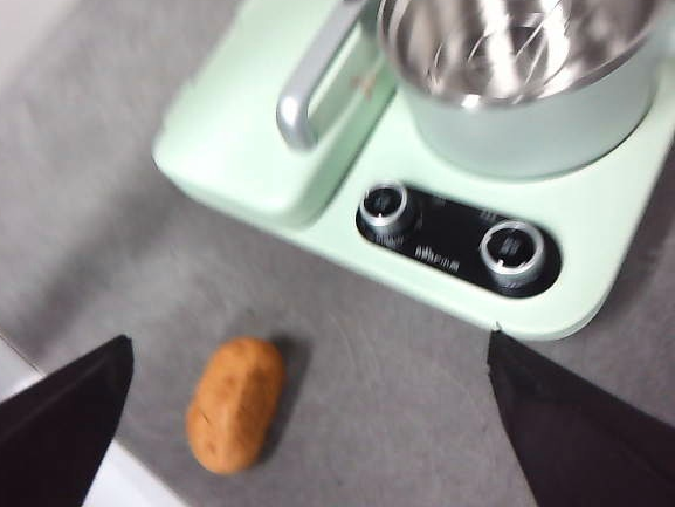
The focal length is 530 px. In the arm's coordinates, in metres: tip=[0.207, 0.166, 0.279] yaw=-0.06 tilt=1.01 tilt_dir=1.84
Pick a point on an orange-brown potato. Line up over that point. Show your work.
Orange-brown potato: at (236, 395)
Spot straight below the gripper: (498, 477)
Error right in the picture ~ -0.152 m
Error up in the picture ~ 0.050 m
Picture right, in the arm's axes = (cos(yaw), sin(yaw)) = (cos(-0.06), sin(-0.06)) = (0.998, -0.060)
Picture up, in the arm's axes = (-sin(yaw), cos(yaw)) = (0.060, 0.998)
Move = error right * picture right + error up * picture up = -0.152 * (0.998, -0.060) + 0.050 * (0.060, 0.998) = (-0.149, 0.059) m
Target = tip + move = (0.207, 0.166) + (-0.149, 0.059) = (0.058, 0.225) m
Length of the move = sqrt((-0.149)**2 + 0.059**2) = 0.160 m
Lined up before moving (within 0.02 m)? 0.160 >= 0.02, so no
